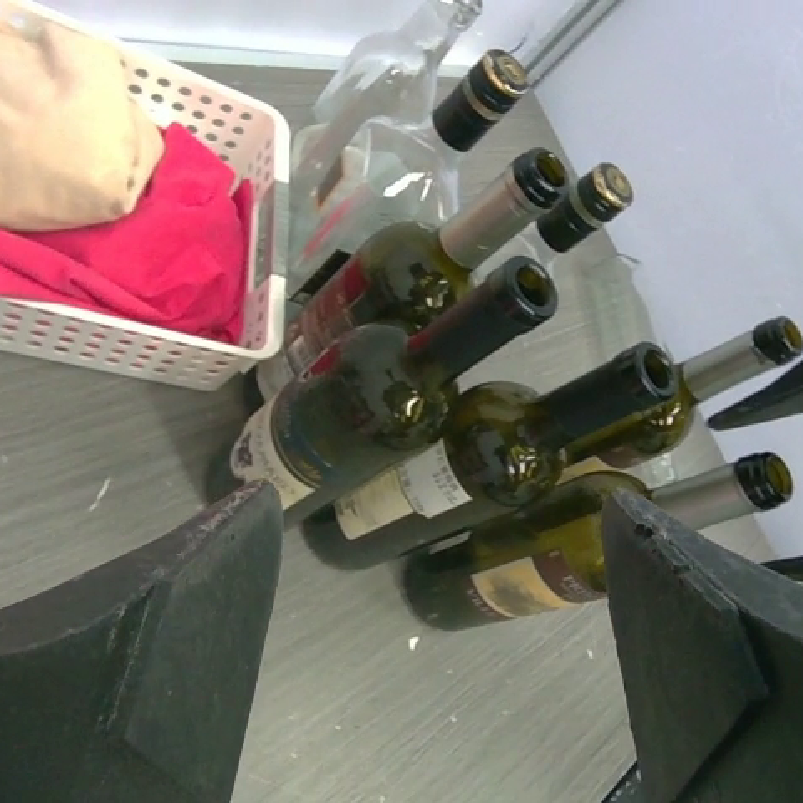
To bring the green labelled bottle seen at x=644, y=435 horizontally closer to the wine bottle seen at x=492, y=464, is moving it leftward in the image the wrong way? no
Seen from the camera, does reaching the green labelled bottle seen at x=644, y=435 from its right put the hand between the wine bottle seen at x=492, y=464 and the green labelled bottle seen at x=644, y=435? no
